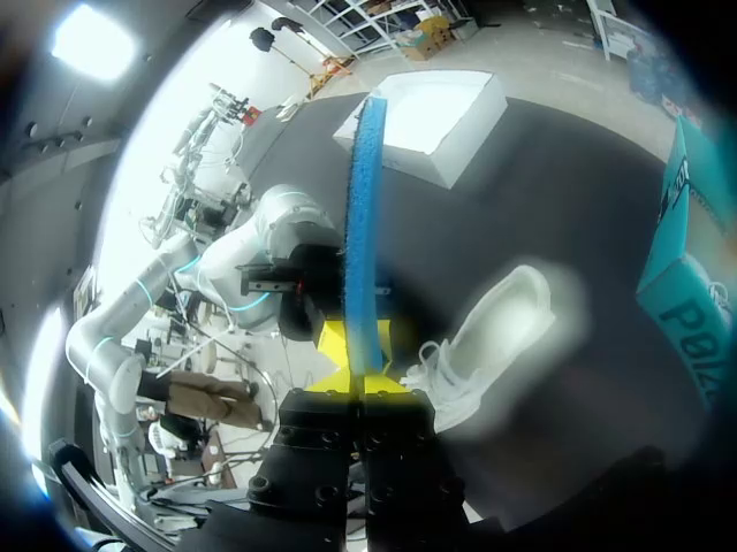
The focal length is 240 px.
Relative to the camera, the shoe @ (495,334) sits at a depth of 0.264 m.
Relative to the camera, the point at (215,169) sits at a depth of 3.304 m.
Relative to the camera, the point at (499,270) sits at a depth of 0.334 m.
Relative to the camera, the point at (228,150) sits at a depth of 3.269 m.
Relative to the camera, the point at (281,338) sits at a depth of 1.932 m.
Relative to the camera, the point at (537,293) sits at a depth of 0.205 m.
